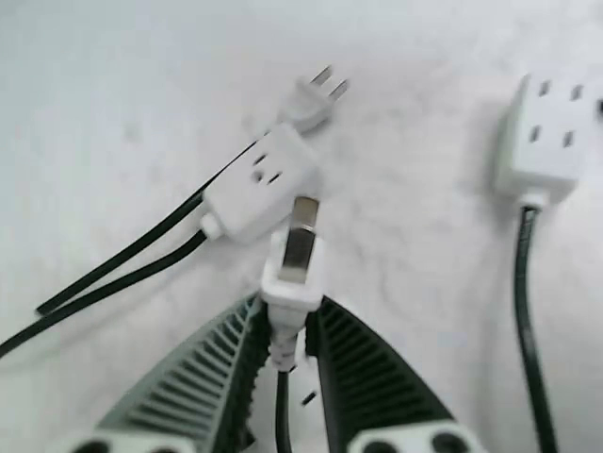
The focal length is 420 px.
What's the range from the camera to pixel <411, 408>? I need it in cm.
8.3
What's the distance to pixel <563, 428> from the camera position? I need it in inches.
5.6
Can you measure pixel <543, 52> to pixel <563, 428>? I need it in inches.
6.3
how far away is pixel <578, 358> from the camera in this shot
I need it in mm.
149
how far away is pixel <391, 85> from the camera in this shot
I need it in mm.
210
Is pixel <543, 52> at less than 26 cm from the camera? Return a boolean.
True
